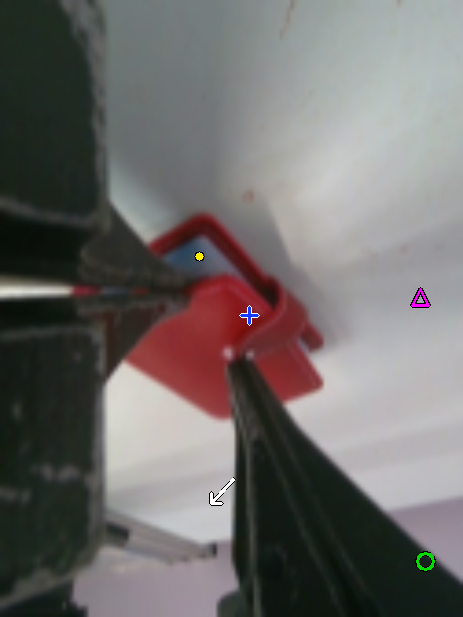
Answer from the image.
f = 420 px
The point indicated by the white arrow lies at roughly 43.4 cm from the camera.
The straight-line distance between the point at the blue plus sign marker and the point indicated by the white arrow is 34.4 cm.
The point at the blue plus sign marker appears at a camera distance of 15.5 cm.
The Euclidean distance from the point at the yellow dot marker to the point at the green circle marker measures 10.6 cm.
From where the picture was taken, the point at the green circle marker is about 9.7 cm away.
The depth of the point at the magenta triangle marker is 19.6 cm.
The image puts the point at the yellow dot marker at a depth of 14.3 cm.
